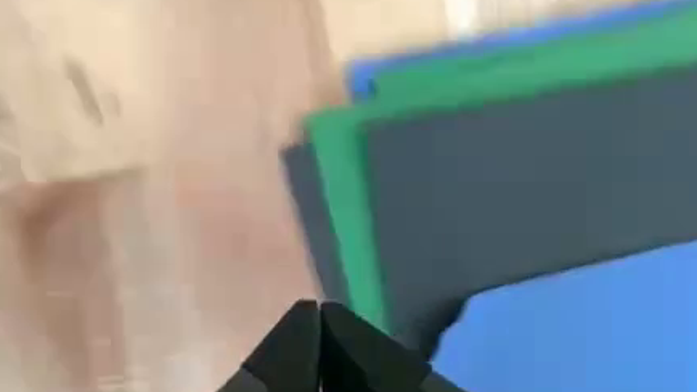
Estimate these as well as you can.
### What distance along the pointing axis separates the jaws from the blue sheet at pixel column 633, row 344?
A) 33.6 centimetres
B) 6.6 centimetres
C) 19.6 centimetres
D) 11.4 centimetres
B) 6.6 centimetres

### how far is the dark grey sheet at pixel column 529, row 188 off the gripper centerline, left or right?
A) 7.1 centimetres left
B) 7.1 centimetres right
B) 7.1 centimetres right

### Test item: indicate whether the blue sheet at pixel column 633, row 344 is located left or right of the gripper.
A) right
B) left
A) right

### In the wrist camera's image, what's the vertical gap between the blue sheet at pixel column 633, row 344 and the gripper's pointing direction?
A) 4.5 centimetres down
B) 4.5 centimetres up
A) 4.5 centimetres down

